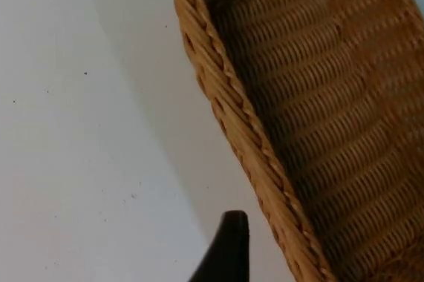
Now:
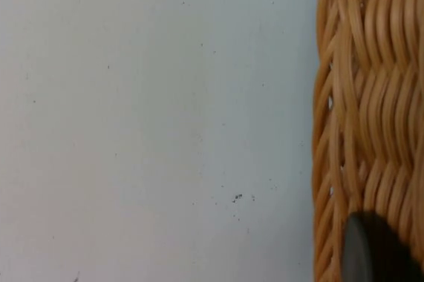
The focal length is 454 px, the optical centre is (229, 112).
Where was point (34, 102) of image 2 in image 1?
out of view
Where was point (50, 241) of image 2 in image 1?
out of view
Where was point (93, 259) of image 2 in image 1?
out of view
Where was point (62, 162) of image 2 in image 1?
out of view
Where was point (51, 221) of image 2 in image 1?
out of view
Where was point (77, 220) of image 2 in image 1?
out of view
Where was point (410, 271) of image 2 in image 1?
on the gripper
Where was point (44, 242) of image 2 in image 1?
out of view
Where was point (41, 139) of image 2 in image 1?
out of view
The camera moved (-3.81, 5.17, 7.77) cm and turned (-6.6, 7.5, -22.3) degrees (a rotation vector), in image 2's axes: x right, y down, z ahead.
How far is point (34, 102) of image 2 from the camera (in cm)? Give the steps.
In image 1: out of view, so can't triangulate
Depth ≈ 20.0 cm
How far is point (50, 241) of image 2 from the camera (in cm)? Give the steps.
In image 1: out of view, so can't triangulate
Depth ≈ 20.8 cm
